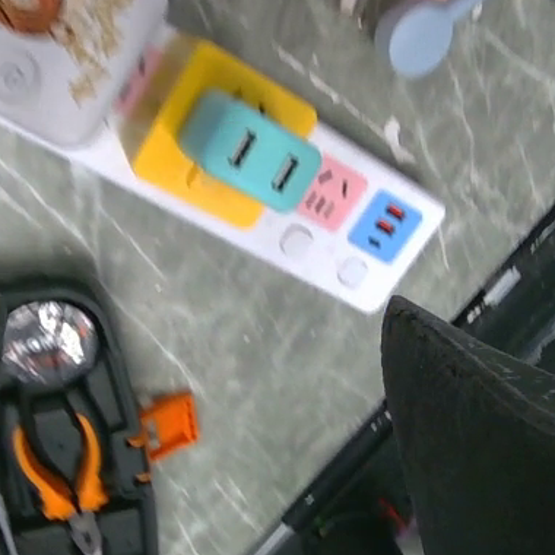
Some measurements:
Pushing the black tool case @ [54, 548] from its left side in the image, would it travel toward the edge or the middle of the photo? The middle
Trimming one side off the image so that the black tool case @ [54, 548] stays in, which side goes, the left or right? Right
